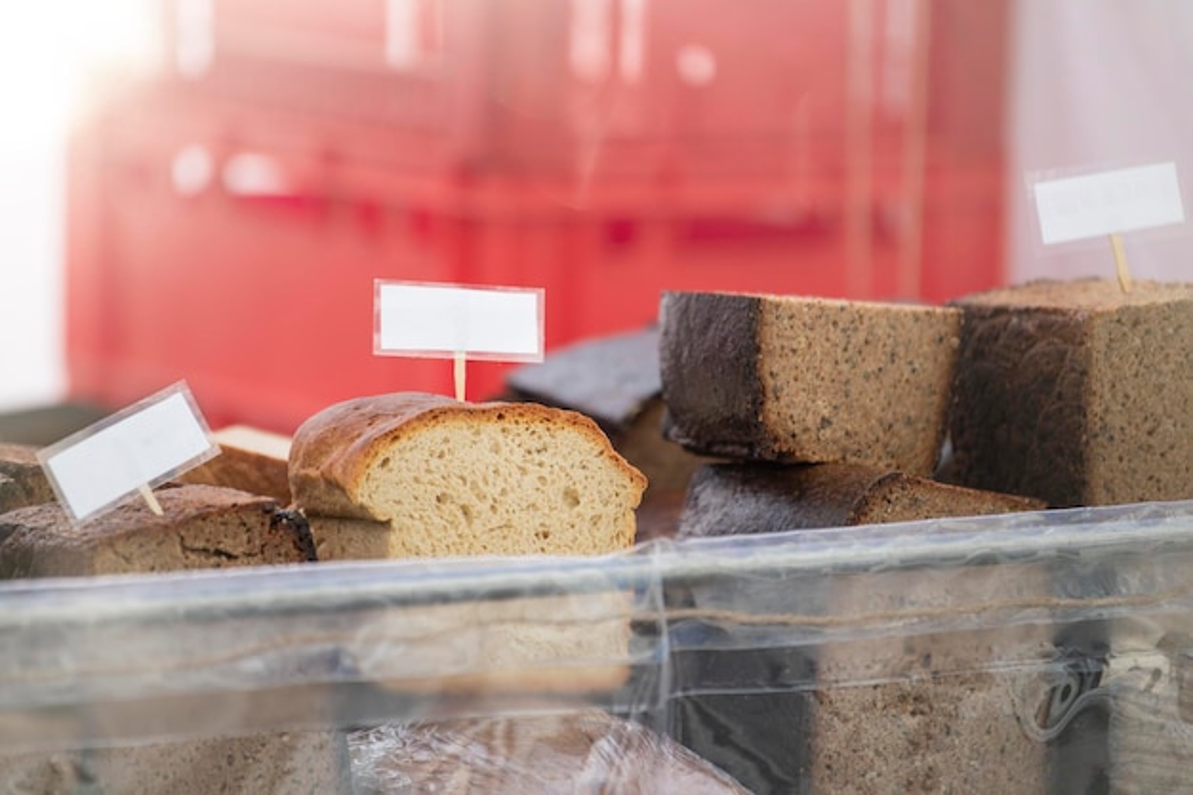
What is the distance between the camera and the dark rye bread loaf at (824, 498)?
1.047 metres

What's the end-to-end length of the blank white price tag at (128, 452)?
0.072 metres

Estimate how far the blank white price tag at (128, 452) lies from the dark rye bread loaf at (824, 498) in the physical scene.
0.344 metres

